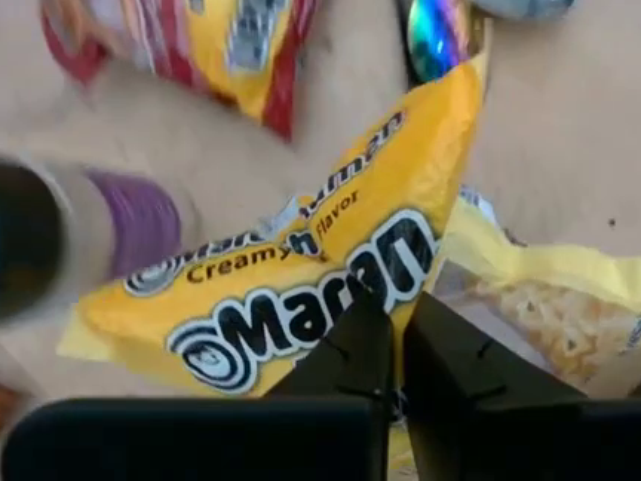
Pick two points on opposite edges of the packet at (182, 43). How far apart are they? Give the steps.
Physical span ≈ 12.1 cm
Edge pixels: (46, 43), (303, 43)
Span in pixels = 303 - 46 = 257 px
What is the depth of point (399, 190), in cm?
9.8
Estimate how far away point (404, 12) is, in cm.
21.2
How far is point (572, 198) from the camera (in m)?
0.209
